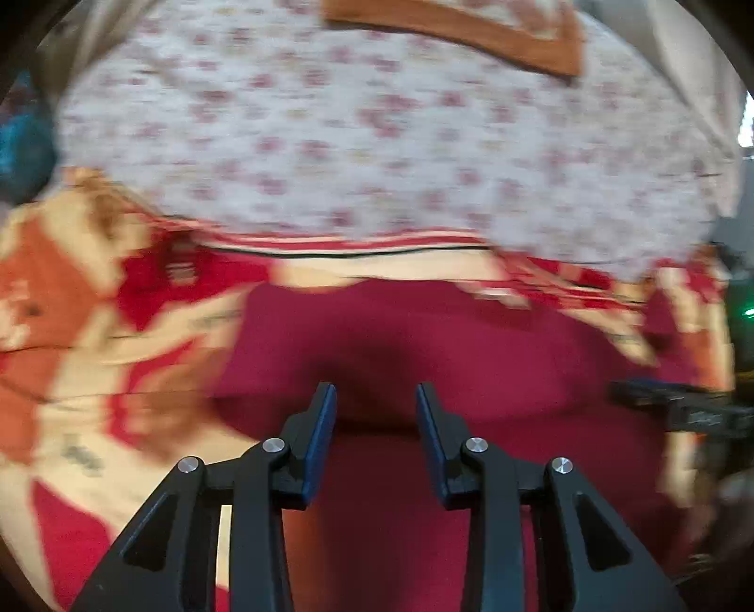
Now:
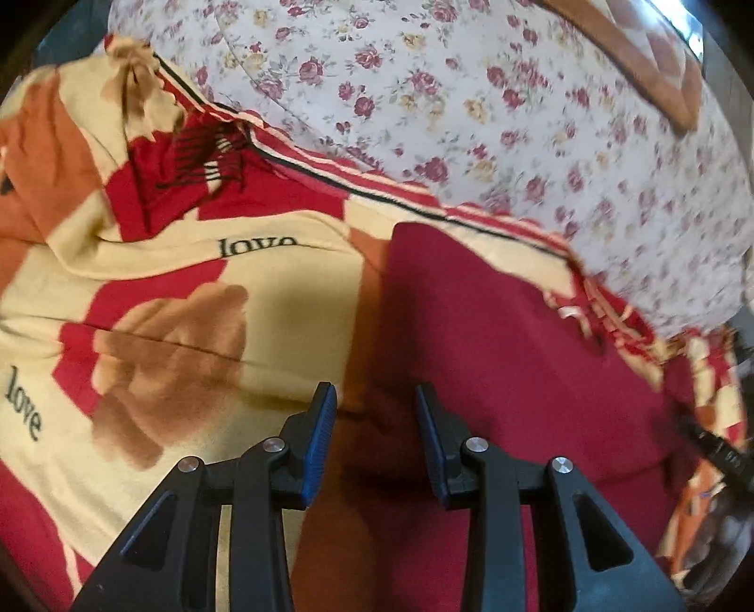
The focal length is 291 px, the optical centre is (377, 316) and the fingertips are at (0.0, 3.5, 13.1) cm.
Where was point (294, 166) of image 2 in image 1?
[237, 251]
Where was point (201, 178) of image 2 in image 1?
[171, 278]
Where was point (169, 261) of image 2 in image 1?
[167, 341]
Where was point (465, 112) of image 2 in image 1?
[351, 160]
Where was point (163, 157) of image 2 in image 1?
[140, 269]
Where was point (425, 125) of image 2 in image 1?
[323, 184]
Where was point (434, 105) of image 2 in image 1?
[325, 165]
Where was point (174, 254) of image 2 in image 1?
[169, 336]
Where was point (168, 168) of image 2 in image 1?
[146, 276]
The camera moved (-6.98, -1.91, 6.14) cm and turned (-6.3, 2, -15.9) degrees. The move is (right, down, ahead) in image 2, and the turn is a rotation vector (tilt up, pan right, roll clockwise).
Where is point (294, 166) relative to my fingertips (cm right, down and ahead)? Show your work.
Match in image 1: (237, 251)
Lens distortion: too large to triangulate
Depth by eye ≈ 22.7 cm
Right of the camera ≈ -7.4 cm
Down from the camera ≈ -13.3 cm
Offset = (right, down, depth) − fingertips = (-7.4, -13.3, 22.7) − (0.0, 3.5, 13.1) = (-7.4, -16.8, 9.6) cm
Between the fingers? no
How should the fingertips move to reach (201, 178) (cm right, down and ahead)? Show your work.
Match in image 1: (171, 278)
Lens distortion: too large to triangulate
Depth by eye ≈ 19.0 cm
Right of the camera ≈ -14.6 cm
Down from the camera ≈ -11.5 cm
Offset = (right, down, depth) − fingertips = (-14.6, -11.5, 19.0) − (0.0, 3.5, 13.1) = (-14.6, -15.0, 5.9) cm
Between the fingers? no
